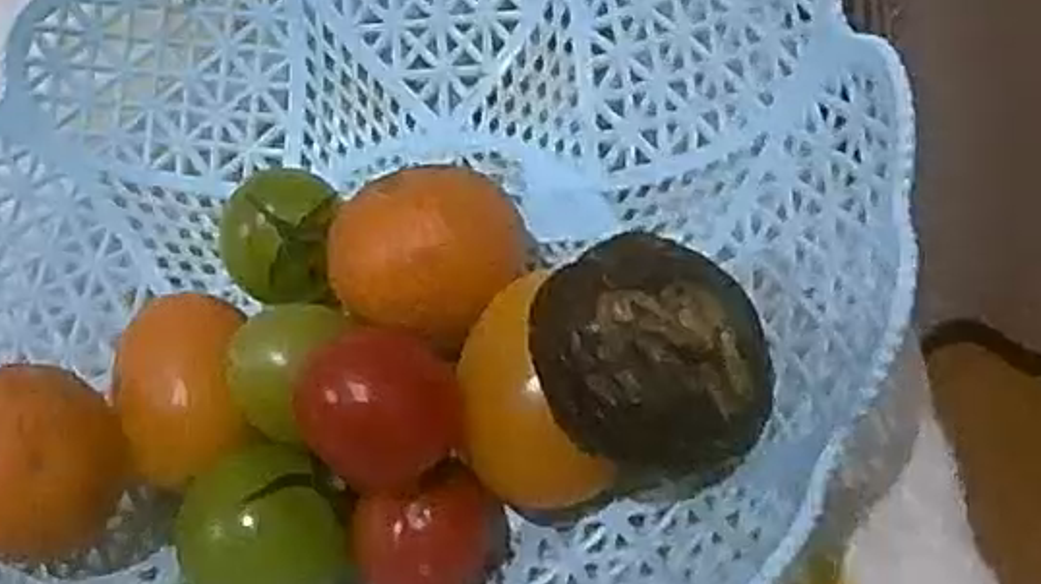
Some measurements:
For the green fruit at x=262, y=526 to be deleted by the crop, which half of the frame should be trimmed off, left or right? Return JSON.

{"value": "left"}

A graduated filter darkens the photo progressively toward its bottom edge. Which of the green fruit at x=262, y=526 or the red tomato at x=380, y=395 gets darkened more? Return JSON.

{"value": "the green fruit"}

